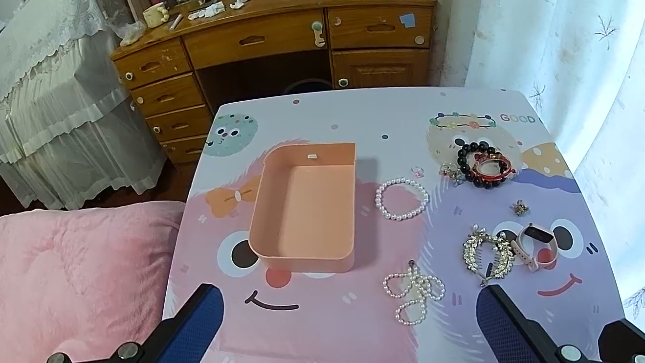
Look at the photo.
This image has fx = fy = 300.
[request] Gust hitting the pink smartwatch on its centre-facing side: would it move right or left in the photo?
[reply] right
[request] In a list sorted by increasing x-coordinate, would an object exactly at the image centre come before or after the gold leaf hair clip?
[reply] before
